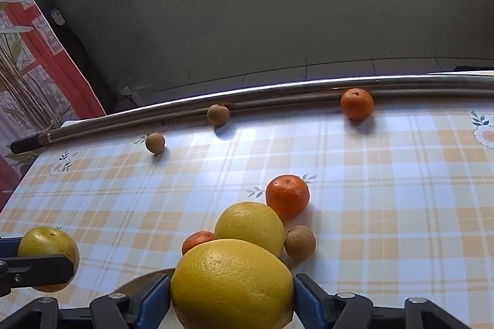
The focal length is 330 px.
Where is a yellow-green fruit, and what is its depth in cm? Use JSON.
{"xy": [230, 289], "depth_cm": 11.3}
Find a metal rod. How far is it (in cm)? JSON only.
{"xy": [437, 85], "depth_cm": 30.9}
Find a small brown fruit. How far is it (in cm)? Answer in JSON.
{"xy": [155, 143], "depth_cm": 41.2}
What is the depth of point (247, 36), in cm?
129.9
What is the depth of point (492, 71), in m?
0.322
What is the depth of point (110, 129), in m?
0.511
